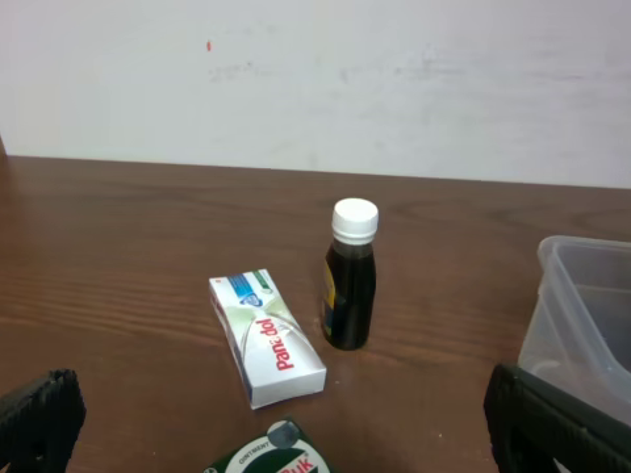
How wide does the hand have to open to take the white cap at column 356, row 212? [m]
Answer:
approx. 0.028 m
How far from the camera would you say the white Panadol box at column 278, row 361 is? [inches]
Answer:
approx. 10.9 in
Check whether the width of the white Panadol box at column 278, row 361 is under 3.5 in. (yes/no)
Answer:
yes
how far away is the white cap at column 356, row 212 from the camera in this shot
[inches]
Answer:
approx. 10.9 in
